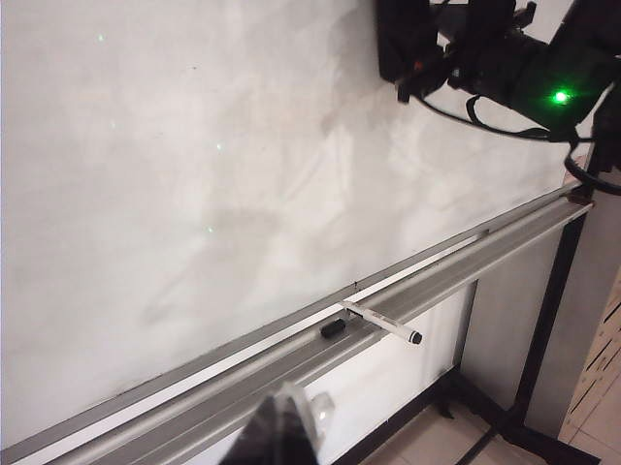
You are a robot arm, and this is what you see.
[request] Could you estimate how far the spot at (39, 219) is from the camera, in cm?
[reply] 31.6
[request] Tell me how far into the scene the marker seen at (381, 323) sits, measured from the camera. [cm]
[reply] 56.9
[request] Taking depth into account, what's the distance between the spot at (541, 351) and the marker seen at (381, 323), in cm?
[reply] 121.5
[request] Using depth, how far is the silver ledge seen at (456, 266) from the spot at (466, 31), in cm?
[reply] 44.4
[request] Give me the direct distance from the spot at (286, 43) to the whiteboard seen at (194, 174). [cm]
[reply] 14.5
[request] Which sits closer to the camera, the spot at (541, 351) or the whiteboard seen at (194, 174), in this frame?
[reply] whiteboard seen at (194, 174)
